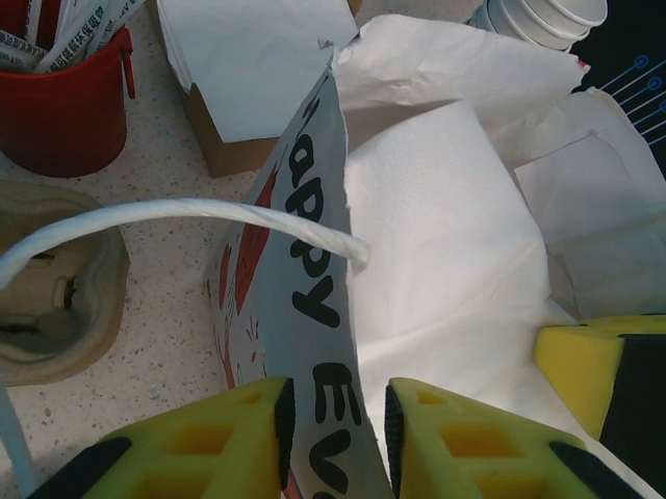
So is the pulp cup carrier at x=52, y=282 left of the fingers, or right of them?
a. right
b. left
b. left

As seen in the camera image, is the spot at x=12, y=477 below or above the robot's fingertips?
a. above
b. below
b. below

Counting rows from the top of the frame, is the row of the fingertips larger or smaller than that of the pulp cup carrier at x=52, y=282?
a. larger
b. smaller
a. larger

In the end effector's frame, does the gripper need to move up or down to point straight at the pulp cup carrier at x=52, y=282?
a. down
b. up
a. down

